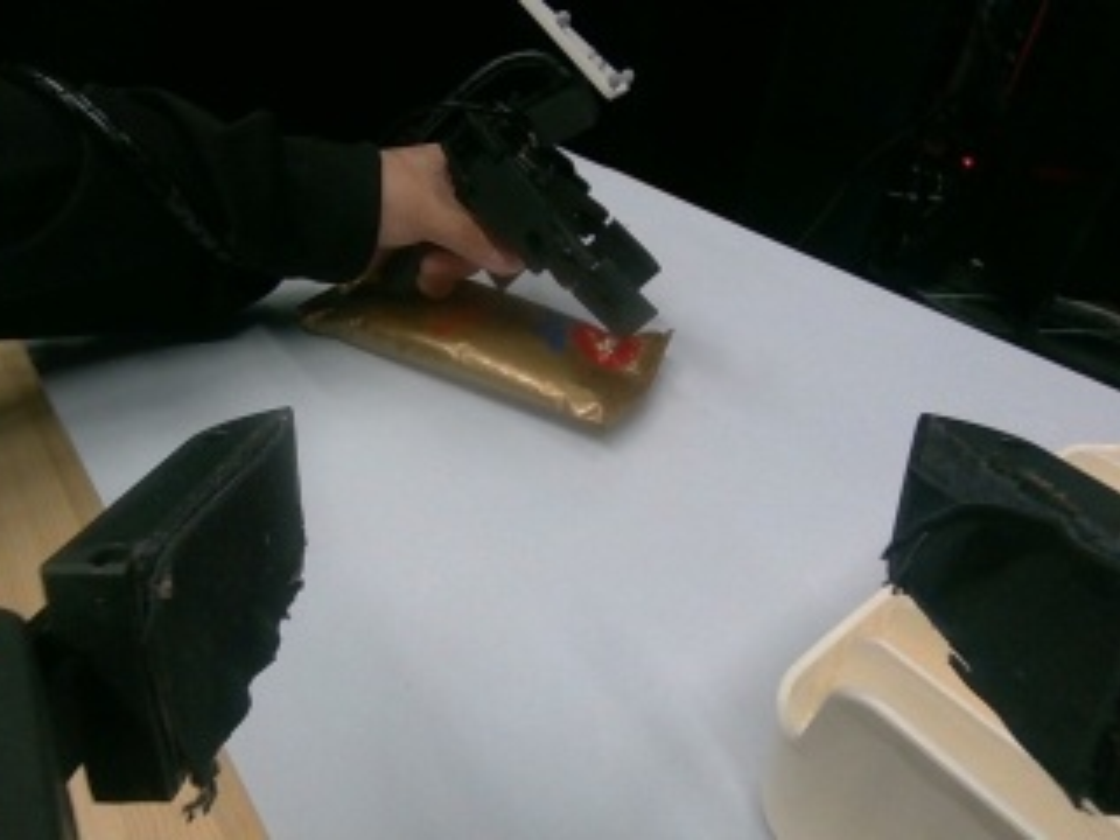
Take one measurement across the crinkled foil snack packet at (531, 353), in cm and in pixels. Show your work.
Actual size ≈ 20.1 cm
Edges: (315, 297), (651, 384)
Size in the image = √((651 - 315)² + (384 - 297)²) = 347 px
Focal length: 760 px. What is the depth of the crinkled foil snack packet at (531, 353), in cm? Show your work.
Distance from the camera = focal length × actual size / size in the image = 760 × 20.1 / 347 = 44.0 cm
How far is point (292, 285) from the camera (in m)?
0.493
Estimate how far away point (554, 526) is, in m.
0.328
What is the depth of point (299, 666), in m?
0.265
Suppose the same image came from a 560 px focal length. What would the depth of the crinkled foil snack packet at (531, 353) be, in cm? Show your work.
Distance from the camera = focal length × actual size / size in the image = 560 × 20.1 / 347 = 32.4 cm
